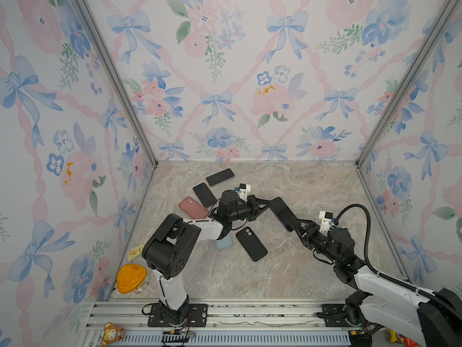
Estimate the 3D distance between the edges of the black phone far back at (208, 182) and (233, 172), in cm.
14.8
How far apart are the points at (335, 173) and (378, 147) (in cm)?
24.2
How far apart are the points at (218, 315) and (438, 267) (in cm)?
80.7
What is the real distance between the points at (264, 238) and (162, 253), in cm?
53.8
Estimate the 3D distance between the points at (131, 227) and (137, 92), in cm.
61.7
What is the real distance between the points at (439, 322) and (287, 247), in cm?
53.9
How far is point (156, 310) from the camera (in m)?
0.763
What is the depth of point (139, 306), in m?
0.789
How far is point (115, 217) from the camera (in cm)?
90.7
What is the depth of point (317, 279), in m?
0.843
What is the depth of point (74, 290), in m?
0.679
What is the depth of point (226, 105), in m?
1.008
